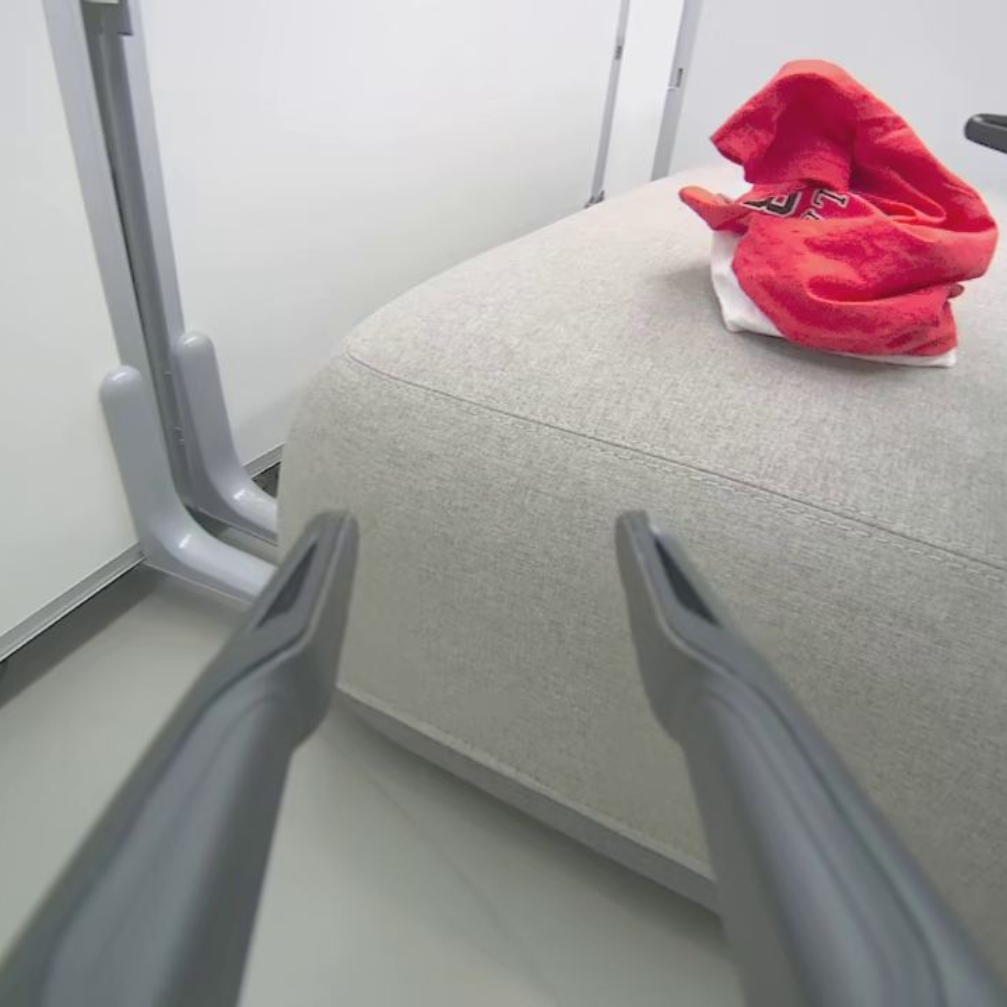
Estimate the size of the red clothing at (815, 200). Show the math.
Actual span ≈ 15.0 cm
Opposite edges: (731, 118), (956, 339)
Span in the image = sqrt((956 - 731)^2 + (339 - 118)^2) = 315 px
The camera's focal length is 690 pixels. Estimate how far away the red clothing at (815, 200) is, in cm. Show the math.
Depth = focal length * actual span / span in the image = 690 * 15.0 / 315 = 32.9 cm
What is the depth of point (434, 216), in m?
0.899
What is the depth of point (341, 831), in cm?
48.6
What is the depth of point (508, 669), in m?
0.354
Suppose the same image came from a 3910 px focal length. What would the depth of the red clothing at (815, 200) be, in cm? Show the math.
Depth = focal length * actual span / span in the image = 3910 * 15.0 / 315 = 186.2 cm
